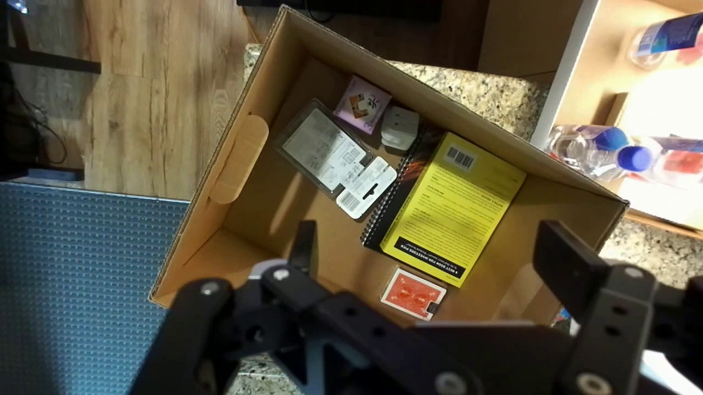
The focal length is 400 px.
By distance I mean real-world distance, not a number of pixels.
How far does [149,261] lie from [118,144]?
1.529 ft

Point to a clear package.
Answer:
(329, 153)

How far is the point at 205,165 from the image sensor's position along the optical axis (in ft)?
4.984

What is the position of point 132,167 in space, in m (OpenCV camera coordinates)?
(-0.834, -0.118, 1.514)

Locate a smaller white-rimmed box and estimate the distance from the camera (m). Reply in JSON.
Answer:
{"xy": [565, 74], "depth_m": 0.601}

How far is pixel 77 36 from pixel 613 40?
1.599 m

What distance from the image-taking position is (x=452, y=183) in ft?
2.005

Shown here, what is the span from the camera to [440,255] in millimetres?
634

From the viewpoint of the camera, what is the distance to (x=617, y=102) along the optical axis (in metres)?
0.630

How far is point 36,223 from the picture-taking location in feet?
5.023

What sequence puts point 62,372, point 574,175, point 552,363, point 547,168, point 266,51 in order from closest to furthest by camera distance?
point 552,363, point 266,51, point 574,175, point 547,168, point 62,372

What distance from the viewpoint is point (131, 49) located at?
1415 mm

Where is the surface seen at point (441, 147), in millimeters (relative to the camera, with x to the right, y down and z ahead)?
(130, -76, 600)

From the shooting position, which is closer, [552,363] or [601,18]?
[552,363]

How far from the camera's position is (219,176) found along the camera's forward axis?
42.6 cm

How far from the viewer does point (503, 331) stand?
94 millimetres

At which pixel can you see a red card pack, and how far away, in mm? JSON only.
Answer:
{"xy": [413, 293], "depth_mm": 672}

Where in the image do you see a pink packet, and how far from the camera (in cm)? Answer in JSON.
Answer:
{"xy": [362, 104], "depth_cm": 56.0}

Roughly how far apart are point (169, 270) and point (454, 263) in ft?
1.366

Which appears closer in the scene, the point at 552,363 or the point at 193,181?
the point at 552,363

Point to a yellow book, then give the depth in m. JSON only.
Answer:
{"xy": [453, 208], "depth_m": 0.619}

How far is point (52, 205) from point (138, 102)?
52.1 cm
